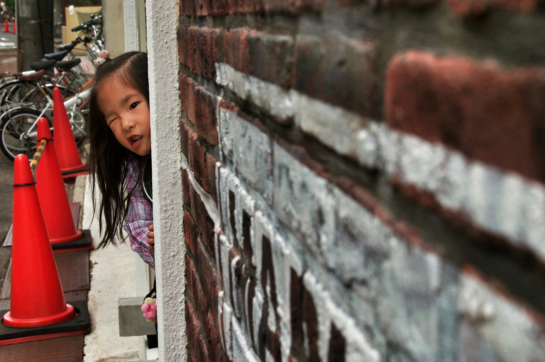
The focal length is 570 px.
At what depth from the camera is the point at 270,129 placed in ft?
2.71

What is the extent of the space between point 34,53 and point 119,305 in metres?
10.6

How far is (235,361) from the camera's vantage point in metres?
1.14

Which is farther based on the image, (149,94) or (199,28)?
(149,94)

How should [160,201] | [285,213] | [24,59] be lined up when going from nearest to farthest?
[285,213] < [160,201] < [24,59]

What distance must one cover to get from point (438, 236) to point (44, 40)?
13188 millimetres

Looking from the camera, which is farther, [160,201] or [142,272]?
[142,272]

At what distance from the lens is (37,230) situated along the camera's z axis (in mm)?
3838

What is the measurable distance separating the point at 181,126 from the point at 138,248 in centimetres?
131

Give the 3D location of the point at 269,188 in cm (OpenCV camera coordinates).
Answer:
(0, 1, 85)

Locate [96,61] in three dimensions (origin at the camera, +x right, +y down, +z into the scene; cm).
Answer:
(-95, -65, 310)

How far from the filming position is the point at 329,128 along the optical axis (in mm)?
603

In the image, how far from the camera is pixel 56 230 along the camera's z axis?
536 cm

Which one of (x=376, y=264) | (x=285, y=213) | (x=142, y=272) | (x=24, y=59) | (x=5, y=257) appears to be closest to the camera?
(x=376, y=264)

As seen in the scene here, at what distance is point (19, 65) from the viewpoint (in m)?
12.3

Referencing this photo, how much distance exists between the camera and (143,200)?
2936mm

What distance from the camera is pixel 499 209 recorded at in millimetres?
363

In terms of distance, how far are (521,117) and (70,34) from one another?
26279 mm

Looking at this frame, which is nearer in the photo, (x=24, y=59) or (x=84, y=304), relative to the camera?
(x=84, y=304)

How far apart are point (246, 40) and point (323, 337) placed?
1.52 ft

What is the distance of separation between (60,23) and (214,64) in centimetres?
2513

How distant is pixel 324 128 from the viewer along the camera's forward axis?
615mm

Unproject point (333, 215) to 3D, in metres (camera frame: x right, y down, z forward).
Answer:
(0.07, 0.04, 0.61)
